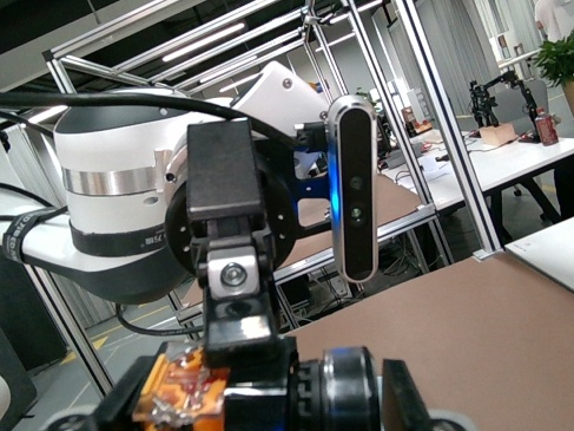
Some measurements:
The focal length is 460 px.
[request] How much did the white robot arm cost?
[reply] The photo can't tell me what the arm cost.
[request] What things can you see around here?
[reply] I can see a white robot arm, a camera-like device, black cables, metal framing, tables, curtains, a green plant and a bottle.
[request] How far into the scene is the point @ 338,415, counting from the camera? No need to be exact.
[reply] 12 centimeters
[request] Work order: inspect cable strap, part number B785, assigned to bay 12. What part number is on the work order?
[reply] The part number is B785.
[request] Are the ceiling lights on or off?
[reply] The ceiling lights are on.
[request] For my depth test, please say which of point 336,384 and point 76,131 is the farther object.
[reply] point 76,131
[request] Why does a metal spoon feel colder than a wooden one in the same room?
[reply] Metal conducts heat away from your hand faster than wood does, so it feels colder.
